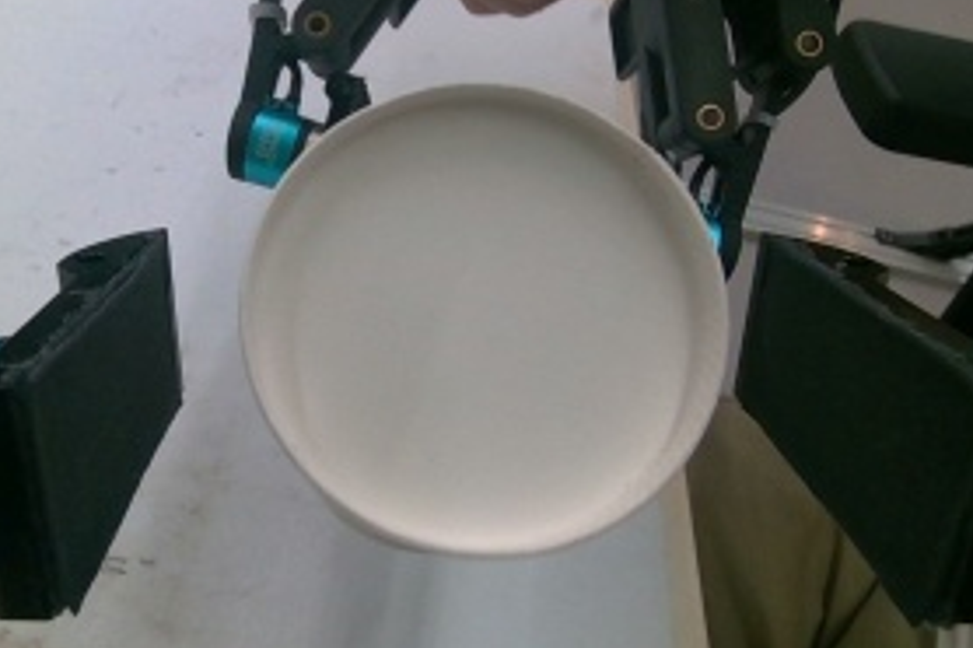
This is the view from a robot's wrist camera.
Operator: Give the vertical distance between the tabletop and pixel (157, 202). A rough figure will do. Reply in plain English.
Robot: It's 0 centimeters up.
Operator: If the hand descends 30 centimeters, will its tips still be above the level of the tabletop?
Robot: no
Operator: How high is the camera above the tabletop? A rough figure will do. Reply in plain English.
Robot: The camera is at 23 centimeters.
